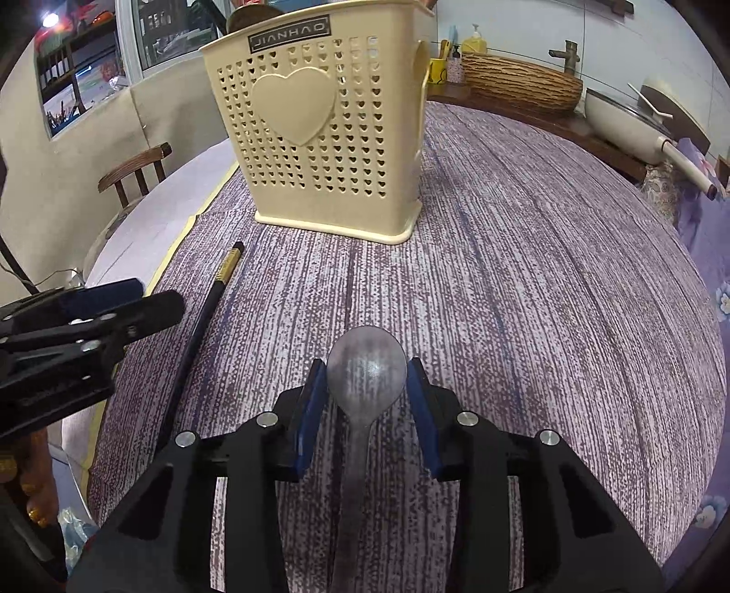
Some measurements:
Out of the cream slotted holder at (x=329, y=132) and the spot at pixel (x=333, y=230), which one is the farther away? the spot at pixel (x=333, y=230)
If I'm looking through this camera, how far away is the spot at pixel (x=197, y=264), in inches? 7.4 in
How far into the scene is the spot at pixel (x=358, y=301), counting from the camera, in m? 0.157 m
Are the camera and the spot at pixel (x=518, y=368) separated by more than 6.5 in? no
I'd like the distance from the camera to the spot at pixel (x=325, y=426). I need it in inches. 4.4 in
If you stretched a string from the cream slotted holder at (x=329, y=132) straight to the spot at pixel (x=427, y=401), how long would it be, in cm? 14.1 cm
